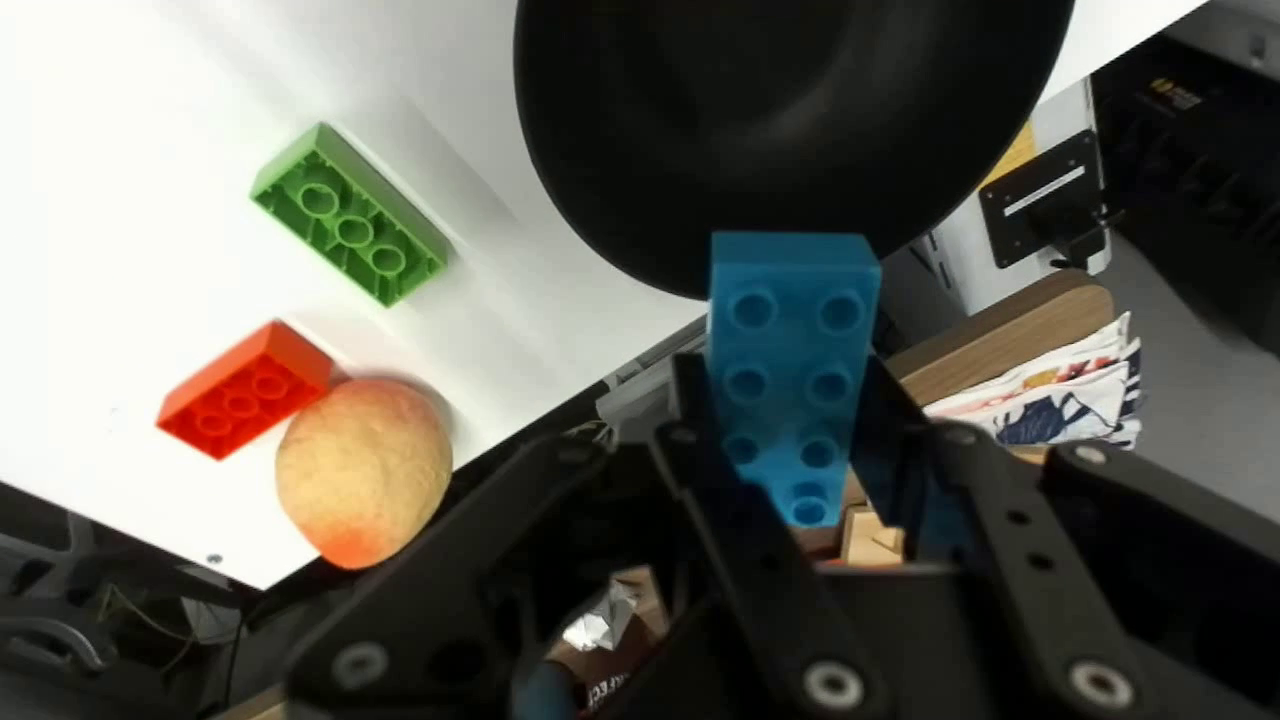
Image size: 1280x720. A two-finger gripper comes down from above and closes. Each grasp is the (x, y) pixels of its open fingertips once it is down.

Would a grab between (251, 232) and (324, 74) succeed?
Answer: Yes

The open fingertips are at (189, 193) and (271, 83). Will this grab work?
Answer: No

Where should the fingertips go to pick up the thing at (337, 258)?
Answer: [[233, 138], [425, 291]]

